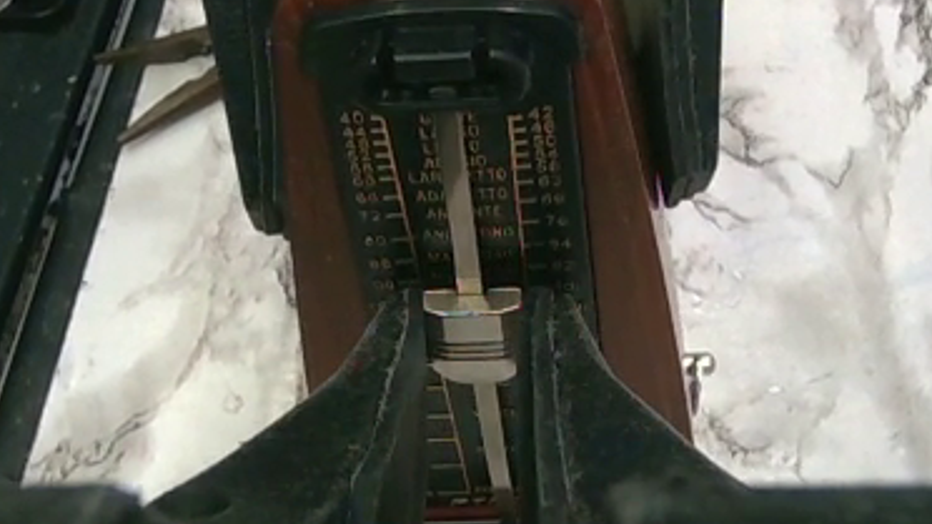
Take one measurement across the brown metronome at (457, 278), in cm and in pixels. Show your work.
Physical span ≈ 5.4 cm
Edge pixels: (298, 300), (661, 251)
Span in pixels = √((661 − 298)² + (300 − 251)²) = 366 px
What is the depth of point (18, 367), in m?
0.30
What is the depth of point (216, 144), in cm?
34.9
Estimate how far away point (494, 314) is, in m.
0.14
